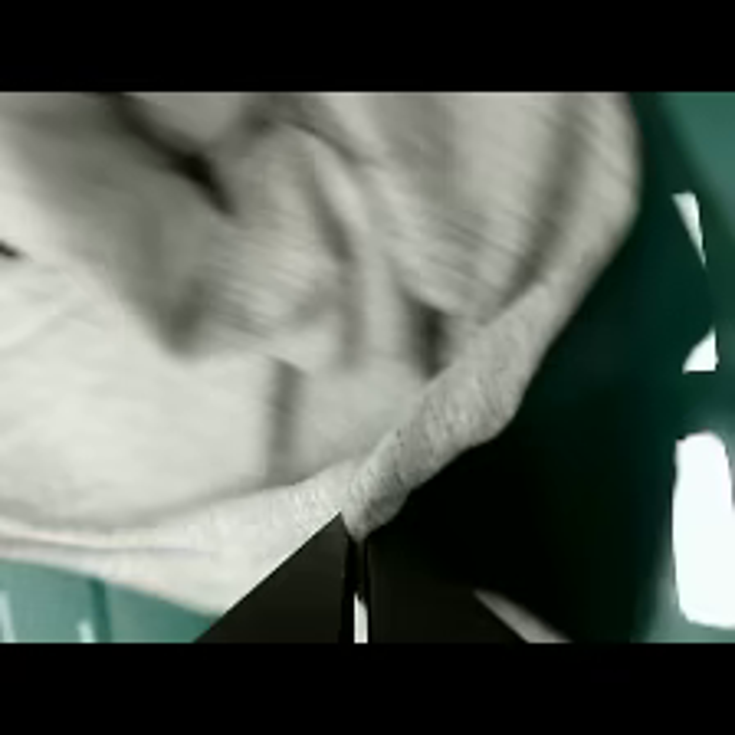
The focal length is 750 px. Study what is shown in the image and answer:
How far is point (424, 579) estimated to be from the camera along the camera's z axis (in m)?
0.126

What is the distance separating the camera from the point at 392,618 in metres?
0.115

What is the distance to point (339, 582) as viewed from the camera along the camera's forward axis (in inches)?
5.14

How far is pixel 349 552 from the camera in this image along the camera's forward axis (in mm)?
144

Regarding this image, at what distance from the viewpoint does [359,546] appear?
15.4cm

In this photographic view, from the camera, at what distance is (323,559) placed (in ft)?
0.449

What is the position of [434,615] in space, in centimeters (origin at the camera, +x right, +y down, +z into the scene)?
(1.7, 3.1, 11.4)

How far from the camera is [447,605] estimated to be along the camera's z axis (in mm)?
117

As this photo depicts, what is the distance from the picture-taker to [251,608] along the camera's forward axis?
11.8 cm

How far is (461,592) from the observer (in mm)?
122
